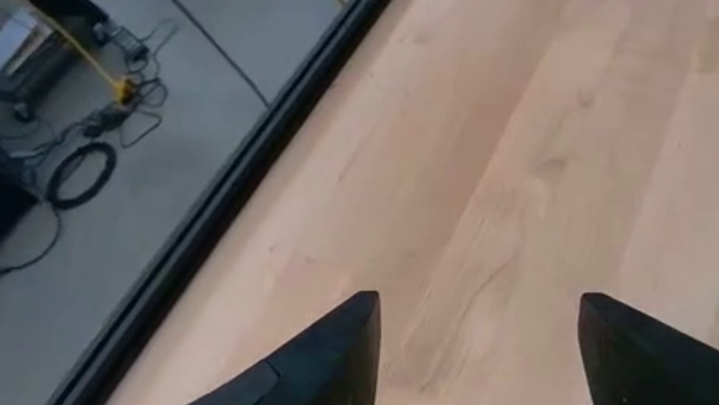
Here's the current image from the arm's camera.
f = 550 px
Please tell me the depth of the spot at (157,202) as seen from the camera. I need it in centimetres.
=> About 198.4 centimetres from the camera.
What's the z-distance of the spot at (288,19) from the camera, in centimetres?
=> Its depth is about 239.6 centimetres.
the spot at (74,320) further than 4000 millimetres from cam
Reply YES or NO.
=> NO.
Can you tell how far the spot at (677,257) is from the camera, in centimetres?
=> 24.7 centimetres.
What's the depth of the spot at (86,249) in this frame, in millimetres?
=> Its depth is about 1982 millimetres.
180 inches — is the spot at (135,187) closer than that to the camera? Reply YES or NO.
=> YES.
